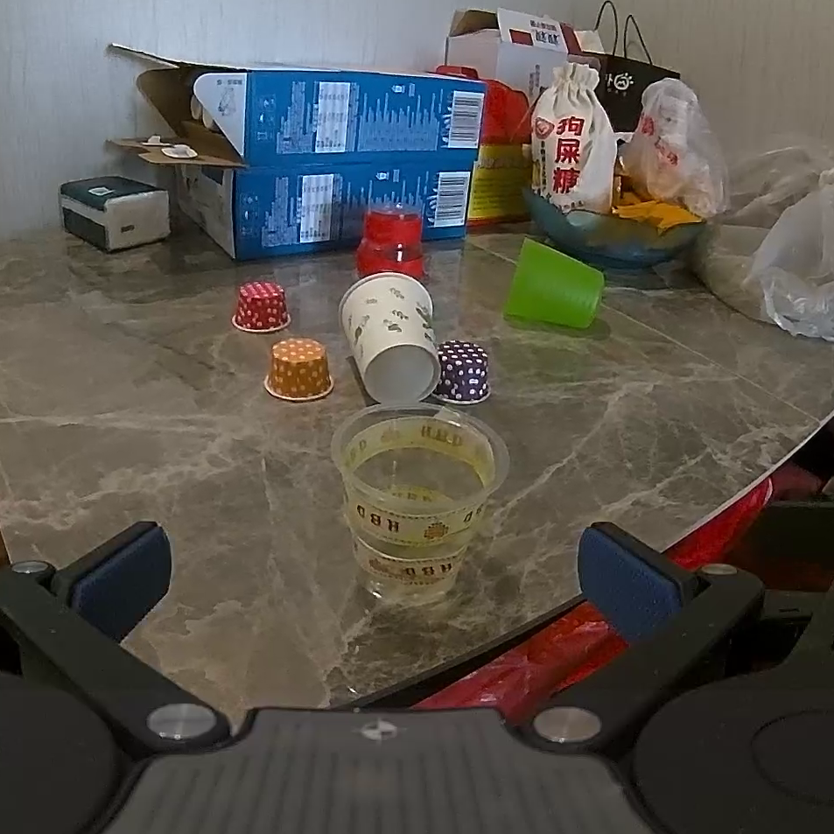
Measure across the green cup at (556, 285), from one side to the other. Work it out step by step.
Real span ~ 6.4 cm
Edges: (546, 322), (566, 255)
Span in the image = sqrt((566 - 546)**2 + (322 - 255)**2) = 70 px
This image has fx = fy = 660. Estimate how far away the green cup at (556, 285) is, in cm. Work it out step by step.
Distance = focal length * real span / span in the image = 660 * 6.4 / 70 = 60.3 cm
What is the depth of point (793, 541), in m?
0.146
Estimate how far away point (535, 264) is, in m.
0.557
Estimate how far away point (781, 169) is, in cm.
70.7
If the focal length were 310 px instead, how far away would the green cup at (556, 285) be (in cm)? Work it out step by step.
Distance = focal length * real span / span in the image = 310 * 6.4 / 70 = 28.3 cm
